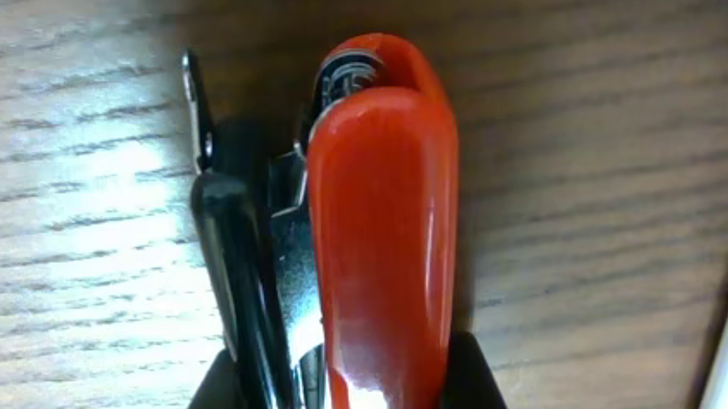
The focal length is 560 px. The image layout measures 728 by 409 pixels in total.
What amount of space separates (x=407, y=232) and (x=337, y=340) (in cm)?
1.6

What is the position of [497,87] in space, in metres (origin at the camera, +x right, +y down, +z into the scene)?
(0.018, -0.016, 0.075)

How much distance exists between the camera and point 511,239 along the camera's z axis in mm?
89

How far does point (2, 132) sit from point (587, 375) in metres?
0.105

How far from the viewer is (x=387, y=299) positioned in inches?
2.56

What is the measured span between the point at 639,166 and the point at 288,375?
5.8 centimetres

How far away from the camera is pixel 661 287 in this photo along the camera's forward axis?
0.096 m

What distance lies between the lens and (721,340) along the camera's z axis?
3.87 inches

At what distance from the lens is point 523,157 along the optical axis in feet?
0.266

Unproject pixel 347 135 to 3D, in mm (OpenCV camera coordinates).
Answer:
(-2, -7, 59)

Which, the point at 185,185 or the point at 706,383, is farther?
the point at 706,383

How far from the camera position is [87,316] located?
0.305 feet

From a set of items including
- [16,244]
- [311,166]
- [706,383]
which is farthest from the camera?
[706,383]

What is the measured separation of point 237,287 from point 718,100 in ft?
0.227

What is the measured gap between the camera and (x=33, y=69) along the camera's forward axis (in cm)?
7.0

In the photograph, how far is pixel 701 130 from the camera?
80 millimetres

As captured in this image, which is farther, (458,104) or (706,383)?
(706,383)

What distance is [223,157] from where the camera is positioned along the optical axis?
70 mm

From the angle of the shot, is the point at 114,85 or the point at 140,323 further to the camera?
the point at 140,323

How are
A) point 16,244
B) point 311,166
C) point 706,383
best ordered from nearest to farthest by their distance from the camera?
point 311,166, point 16,244, point 706,383

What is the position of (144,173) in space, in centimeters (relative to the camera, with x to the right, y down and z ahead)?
(-3.2, -0.4, 7.9)

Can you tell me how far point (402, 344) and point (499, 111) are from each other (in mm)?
34

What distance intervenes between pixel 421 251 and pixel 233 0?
38mm
